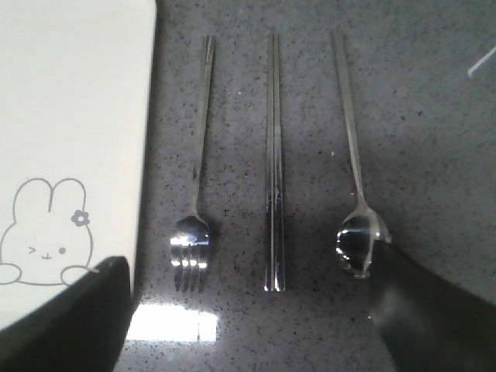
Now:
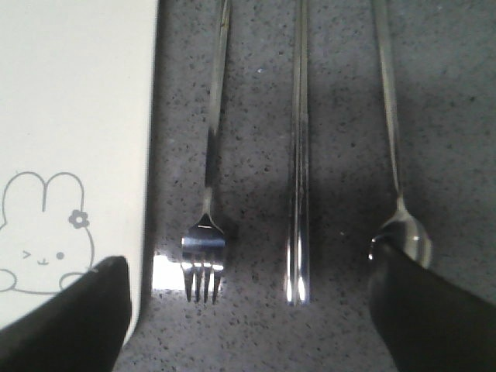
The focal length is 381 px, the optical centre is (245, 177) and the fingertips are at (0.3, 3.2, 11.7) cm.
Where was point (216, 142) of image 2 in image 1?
[202, 151]
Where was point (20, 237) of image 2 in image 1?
[27, 235]
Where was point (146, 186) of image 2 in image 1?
[140, 188]
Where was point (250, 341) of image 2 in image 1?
[232, 326]
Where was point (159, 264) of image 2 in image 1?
[151, 257]
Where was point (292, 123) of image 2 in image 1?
[268, 134]
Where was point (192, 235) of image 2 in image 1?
[180, 230]
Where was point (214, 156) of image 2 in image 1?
[200, 162]
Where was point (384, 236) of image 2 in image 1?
[349, 230]
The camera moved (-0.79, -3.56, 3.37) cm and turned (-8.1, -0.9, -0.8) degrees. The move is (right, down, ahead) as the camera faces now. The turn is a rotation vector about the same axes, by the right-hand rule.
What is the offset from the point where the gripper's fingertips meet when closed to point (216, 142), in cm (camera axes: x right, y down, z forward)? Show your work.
In image 1: (202, 151)
Lens distortion: small
Without the rotation = (202, 151) rotated by (8.1, 0.9, 0.8) degrees = (208, 96)
Shift in y = 96 - 142 = -46 px
Pixels from centre = 96 - 177 = -81 px
Depth = (focal length × move down - pixels from centre × move ahead) / shift = (381 × (-3.56) - (-81) × 3.37) / (-46) = (-1356.36 - (-272.97)) / (-46) = -1083.39 / (-46) = 23.6 cm
Right of the camera = (x - centre x) × depth / focal length = (216 - 245) × 23.6 / 381 = -1.8 cm
Down from the camera = (y - centre y) × depth / focal length = (142 - 177) × 23.6 / 381 = -2.2 cm
From the fingertips = (right, down, depth) - fingertips = (-1.8, -2.2, 23.6) - (0.3, 3.2, 11.7) = (-2.1, -5.4, 11.9) cm
Between the fingers? no
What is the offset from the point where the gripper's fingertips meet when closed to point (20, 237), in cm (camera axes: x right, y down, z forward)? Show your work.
In image 1: (27, 235)
Lens distortion: small
Without the rotation = (27, 235) rotated by (8.1, 0.9, 0.8) degrees = (37, 177)
Shift in y = 177 - 237 = -60 px
Pixels from centre = 177 - 177 = 0 px
Depth = (focal length × move down - pixels from centre × move ahead) / shift = (381 × (-3.56) - 0 × 3.37) / (-60) = (-1356.36 - 0) / (-60) = -1356.36 / (-60) = 22.6 cm
Right of the camera = (x - centre x) × depth / focal length = (20 - 245) × 22.6 / 381 = -13.3 cm
Down from the camera = (y - centre y) × depth / focal length = (237 - 177) × 22.6 / 381 = 3.6 cm
From the fingertips = (right, down, depth) - fingertips = (-13.3, 3.6, 22.6) - (0.3, 3.2, 11.7) = (-13.6, 0.4, 10.9) cm
Between the fingers? no
